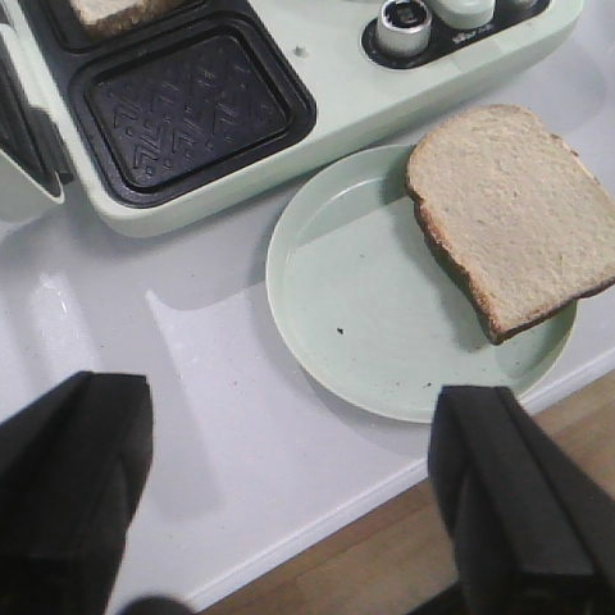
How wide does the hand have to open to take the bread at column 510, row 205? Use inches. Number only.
4.1
